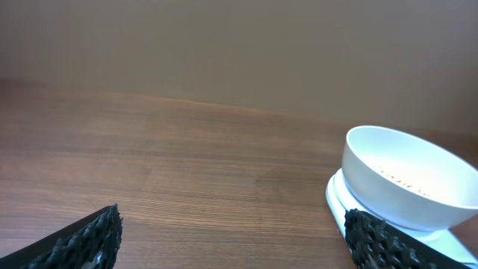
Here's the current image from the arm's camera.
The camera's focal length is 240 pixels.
1. In which direction and by how much should the end effector translate sideways to align with the white bowl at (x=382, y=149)?
right: 9.0 in
2. By how much, and which way, is the scale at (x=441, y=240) off to the side of the gripper?
right: 10.0 in
3. how far is the white bowl in front of gripper along the direction its pointing
10.4 in
